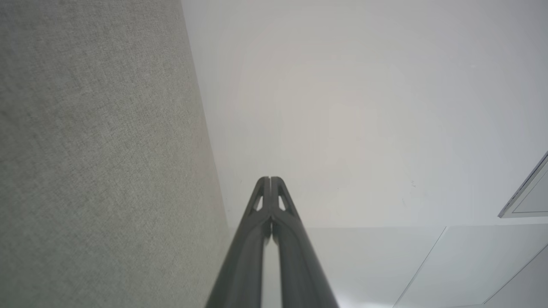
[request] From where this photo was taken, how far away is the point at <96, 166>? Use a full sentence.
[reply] Along the camera's viewing axis, the point at <96, 166> is 5.5in out.
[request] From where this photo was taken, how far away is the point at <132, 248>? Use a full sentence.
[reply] Along the camera's viewing axis, the point at <132, 248> is 6.7in out.
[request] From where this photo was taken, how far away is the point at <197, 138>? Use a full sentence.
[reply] Along the camera's viewing axis, the point at <197, 138> is 11.8in out.
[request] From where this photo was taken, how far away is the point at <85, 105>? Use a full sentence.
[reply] Along the camera's viewing axis, the point at <85, 105> is 5.2in out.
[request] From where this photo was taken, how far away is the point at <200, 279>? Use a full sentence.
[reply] Along the camera's viewing axis, the point at <200, 279> is 11.6in out.
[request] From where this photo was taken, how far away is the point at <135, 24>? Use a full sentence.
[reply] Along the camera's viewing axis, the point at <135, 24> is 7.2in out.
